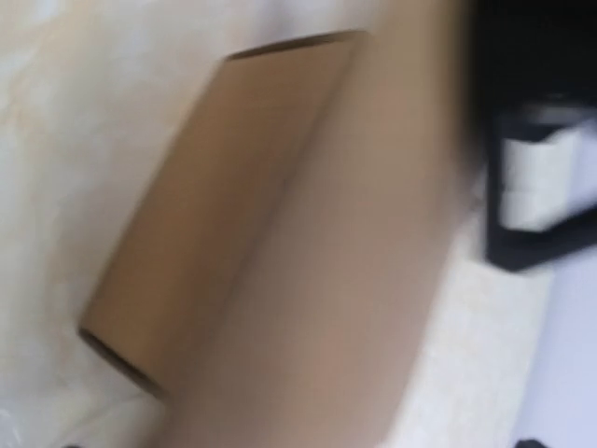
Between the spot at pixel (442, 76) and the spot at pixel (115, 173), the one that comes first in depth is the spot at pixel (442, 76).
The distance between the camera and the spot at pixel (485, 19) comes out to 6 cm.
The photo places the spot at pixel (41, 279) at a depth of 14 cm.
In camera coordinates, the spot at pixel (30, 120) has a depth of 13 cm.
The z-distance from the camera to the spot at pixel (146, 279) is 13 cm.
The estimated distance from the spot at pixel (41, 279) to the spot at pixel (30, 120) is 5 cm.
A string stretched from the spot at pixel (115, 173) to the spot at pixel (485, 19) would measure 12 cm.
